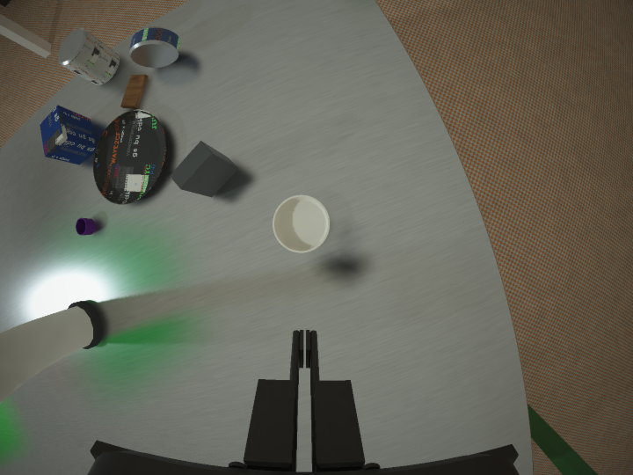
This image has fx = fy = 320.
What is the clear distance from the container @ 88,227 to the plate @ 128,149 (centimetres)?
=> 5.6 centimeters
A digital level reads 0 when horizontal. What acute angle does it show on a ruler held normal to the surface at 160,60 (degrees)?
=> 0 degrees
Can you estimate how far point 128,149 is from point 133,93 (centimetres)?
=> 10.2 centimeters
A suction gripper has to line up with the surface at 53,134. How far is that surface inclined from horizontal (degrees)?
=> 0 degrees
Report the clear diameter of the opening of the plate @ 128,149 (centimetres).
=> 15.7 centimeters
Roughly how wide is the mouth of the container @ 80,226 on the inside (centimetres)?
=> 2.7 centimeters
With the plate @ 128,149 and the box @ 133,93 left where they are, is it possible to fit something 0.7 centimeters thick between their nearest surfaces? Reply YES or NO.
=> YES
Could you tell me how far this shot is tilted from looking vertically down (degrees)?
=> 5 degrees
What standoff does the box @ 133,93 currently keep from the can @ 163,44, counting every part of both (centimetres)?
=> 1.4 centimeters
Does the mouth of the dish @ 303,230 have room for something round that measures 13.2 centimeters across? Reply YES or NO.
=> NO
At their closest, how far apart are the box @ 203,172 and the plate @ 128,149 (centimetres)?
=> 7.0 centimeters
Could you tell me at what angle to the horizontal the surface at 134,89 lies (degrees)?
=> 1 degree
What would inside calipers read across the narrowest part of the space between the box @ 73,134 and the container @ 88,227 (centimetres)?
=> 10.8 centimeters
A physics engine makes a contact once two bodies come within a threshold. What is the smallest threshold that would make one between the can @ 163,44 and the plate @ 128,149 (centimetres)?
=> 8.0 centimeters
